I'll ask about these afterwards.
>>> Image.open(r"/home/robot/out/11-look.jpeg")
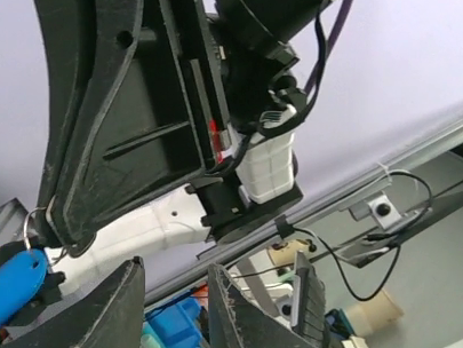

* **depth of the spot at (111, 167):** 16.8 centimetres
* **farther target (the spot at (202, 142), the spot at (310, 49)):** the spot at (310, 49)
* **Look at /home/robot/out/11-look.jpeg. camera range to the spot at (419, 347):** 270.4 centimetres
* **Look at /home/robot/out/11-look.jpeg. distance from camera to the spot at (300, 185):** 82.9 centimetres
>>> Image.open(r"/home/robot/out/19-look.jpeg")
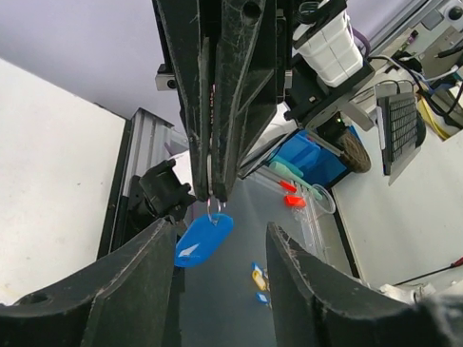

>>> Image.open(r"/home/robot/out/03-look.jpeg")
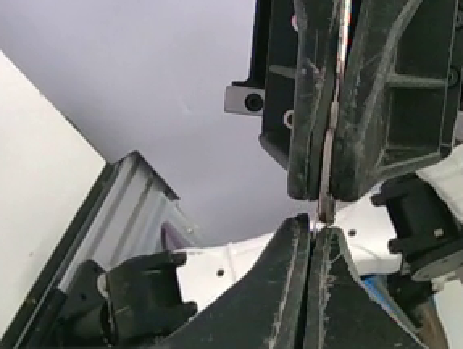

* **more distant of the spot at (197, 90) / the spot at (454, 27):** the spot at (197, 90)
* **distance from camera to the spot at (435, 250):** 52.3 centimetres
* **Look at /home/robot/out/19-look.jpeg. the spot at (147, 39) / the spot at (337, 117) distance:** 97.6 centimetres
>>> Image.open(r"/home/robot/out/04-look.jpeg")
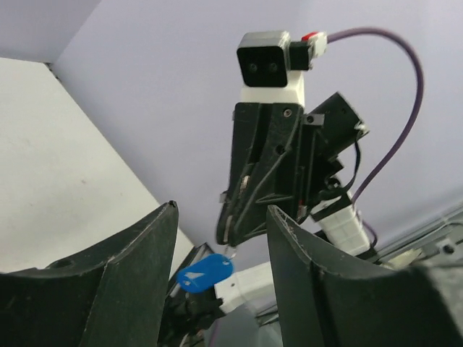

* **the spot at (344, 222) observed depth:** 42.6 centimetres
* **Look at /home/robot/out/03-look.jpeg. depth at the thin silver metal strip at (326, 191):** 13.0 centimetres
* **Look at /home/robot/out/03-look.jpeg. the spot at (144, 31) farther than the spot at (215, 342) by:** 69.7 centimetres
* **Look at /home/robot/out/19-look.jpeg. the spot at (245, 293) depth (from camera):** 73.5 centimetres
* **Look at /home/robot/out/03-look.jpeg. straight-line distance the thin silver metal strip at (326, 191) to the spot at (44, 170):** 63.9 centimetres
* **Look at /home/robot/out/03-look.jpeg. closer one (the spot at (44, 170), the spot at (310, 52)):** the spot at (310, 52)
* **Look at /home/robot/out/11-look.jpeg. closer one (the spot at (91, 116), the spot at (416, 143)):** the spot at (91, 116)
